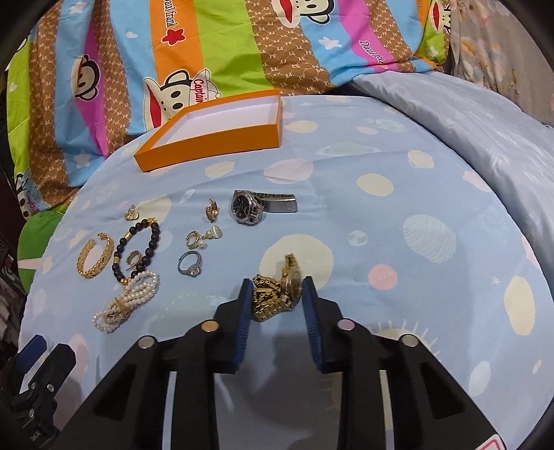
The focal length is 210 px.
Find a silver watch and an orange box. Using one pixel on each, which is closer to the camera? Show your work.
Silver watch: at (249, 205), depth ≈ 16.1 cm
Orange box: at (245, 117), depth ≈ 33.1 cm
Compare the depths: 16.1 < 33.1
Closer to the camera: silver watch
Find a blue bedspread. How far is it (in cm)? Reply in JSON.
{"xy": [399, 233], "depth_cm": 14.2}
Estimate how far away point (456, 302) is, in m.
0.099
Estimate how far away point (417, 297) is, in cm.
10.9
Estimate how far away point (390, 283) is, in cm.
11.9
